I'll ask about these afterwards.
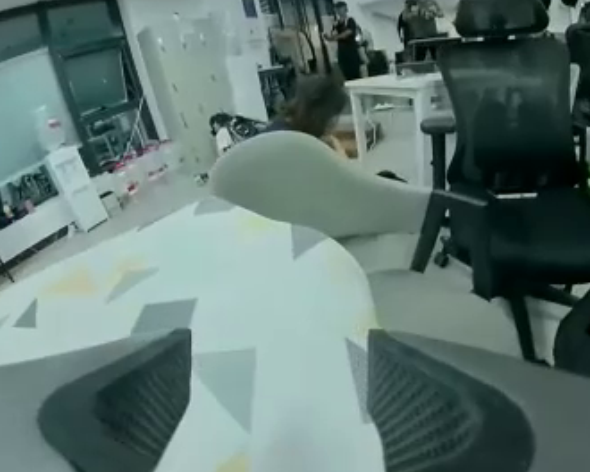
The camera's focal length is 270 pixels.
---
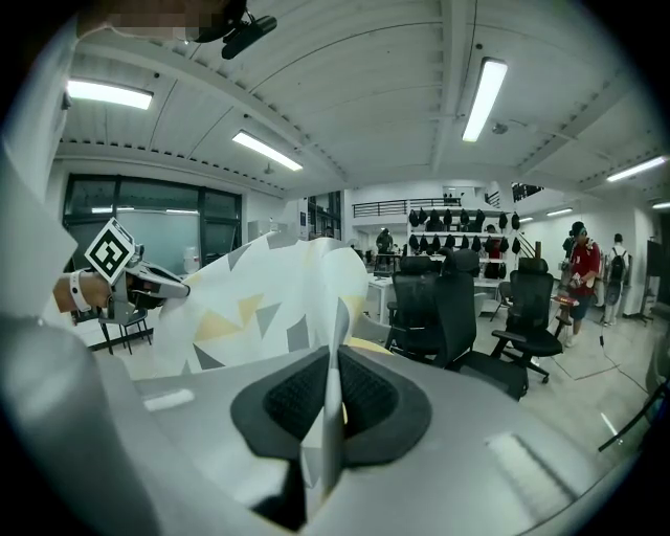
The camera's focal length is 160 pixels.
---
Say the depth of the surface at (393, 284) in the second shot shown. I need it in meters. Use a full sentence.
Judging by eye, the surface at (393, 284) in the second shot shown is 1.63m from the camera.
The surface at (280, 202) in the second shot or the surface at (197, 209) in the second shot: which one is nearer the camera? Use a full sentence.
Out of the surface at (280, 202) in the second shot and the surface at (197, 209) in the second shot, closest to the camera is the surface at (197, 209) in the second shot.
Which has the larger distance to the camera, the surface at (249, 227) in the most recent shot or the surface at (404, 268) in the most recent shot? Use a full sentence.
Of the surface at (249, 227) in the most recent shot and the surface at (404, 268) in the most recent shot, the more remote from the camera is the surface at (249, 227) in the most recent shot.
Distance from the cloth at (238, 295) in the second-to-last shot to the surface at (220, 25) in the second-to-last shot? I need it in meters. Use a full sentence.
The distance separating the surface at (220, 25) in the second-to-last shot and the cloth at (238, 295) in the second-to-last shot is roughly 3.80m.
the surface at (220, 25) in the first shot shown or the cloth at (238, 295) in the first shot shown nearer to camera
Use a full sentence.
Depth-wise, of the surface at (220, 25) in the first shot shown and the cloth at (238, 295) in the first shot shown, the nearer is the cloth at (238, 295) in the first shot shown.
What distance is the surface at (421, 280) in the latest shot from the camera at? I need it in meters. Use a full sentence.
Relative to the camera, the surface at (421, 280) in the latest shot sits at a depth of 1.53m.
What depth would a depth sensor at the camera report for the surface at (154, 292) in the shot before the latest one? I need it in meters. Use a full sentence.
The surface at (154, 292) in the shot before the latest one sits 0.25m from the camera.
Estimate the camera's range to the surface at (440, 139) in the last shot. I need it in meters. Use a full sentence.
The depth of the surface at (440, 139) in the last shot is 1.61m.
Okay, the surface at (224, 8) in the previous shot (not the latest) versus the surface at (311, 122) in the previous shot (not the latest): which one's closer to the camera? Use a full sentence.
For the surface at (224, 8) in the previous shot (not the latest) versus the surface at (311, 122) in the previous shot (not the latest), closer to the camera is the surface at (311, 122) in the previous shot (not the latest).
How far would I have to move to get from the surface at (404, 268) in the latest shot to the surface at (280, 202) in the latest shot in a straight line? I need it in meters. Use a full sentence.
distance from the surface at (404, 268) in the latest shot to the surface at (280, 202) in the latest shot is roughly 3.84m
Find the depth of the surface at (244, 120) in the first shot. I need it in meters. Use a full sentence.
The distance between the lens and the surface at (244, 120) in the first shot is 2.42m.
